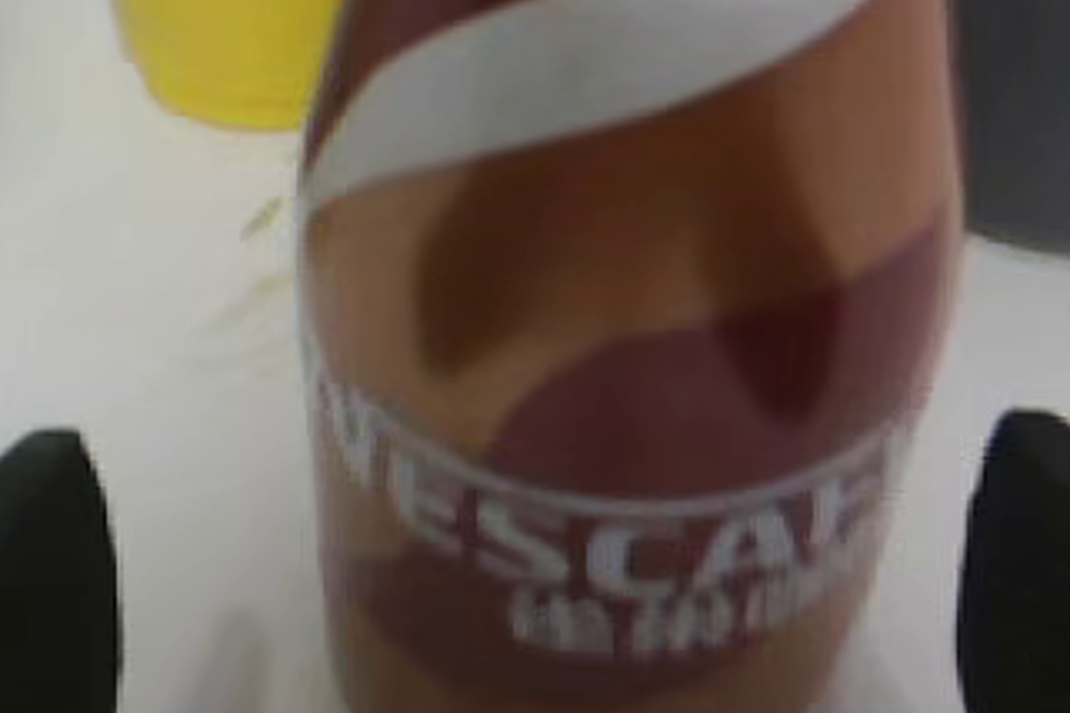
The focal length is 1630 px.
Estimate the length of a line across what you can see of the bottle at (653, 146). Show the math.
Actual span ≈ 4.8 cm
Edges: (312, 121), (954, 168)
Span in the image = √((954 − 312)² + (168 − 121)²) = 644 px
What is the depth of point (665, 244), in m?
0.108
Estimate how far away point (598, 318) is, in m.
0.111
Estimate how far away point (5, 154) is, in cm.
23.2
